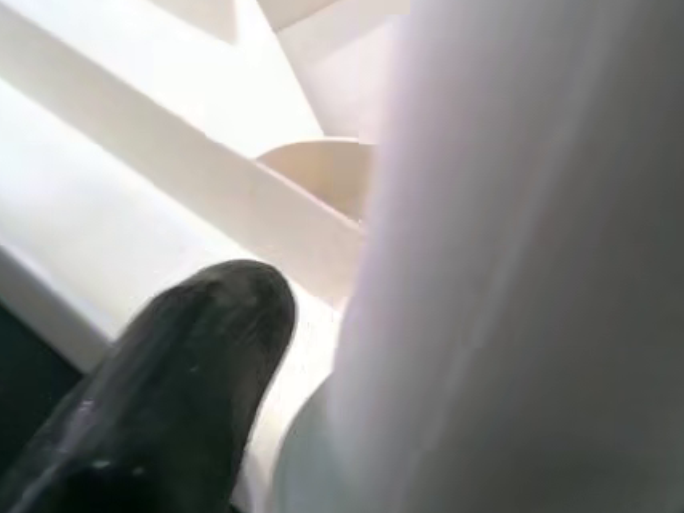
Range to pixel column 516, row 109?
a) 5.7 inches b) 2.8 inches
b
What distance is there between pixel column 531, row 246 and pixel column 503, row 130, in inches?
0.6 inches
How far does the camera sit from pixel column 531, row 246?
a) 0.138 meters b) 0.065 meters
b
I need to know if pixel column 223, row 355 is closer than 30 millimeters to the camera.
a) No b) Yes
a
